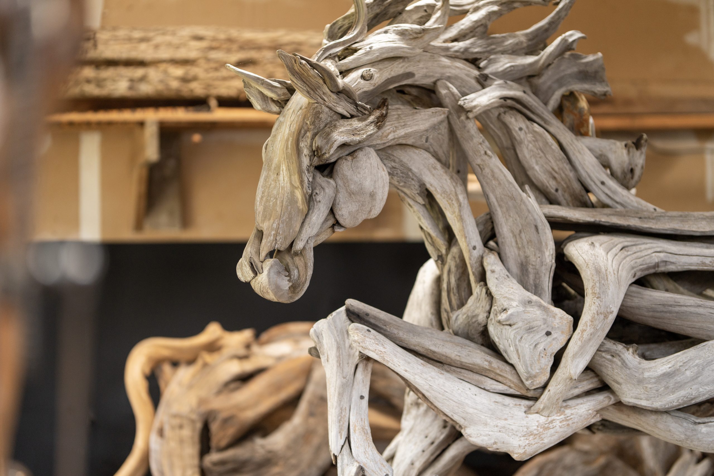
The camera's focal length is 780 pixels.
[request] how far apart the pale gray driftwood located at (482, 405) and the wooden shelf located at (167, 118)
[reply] 1.30 m
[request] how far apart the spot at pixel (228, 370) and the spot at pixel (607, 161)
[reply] 1.23 m
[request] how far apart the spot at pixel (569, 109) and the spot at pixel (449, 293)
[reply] 0.46 m
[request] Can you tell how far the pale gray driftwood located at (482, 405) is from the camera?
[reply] 1.31 m
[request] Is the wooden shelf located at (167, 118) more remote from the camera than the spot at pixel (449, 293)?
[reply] Yes
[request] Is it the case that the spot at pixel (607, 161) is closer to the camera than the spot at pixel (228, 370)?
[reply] Yes
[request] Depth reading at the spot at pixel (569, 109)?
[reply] 1.57 m
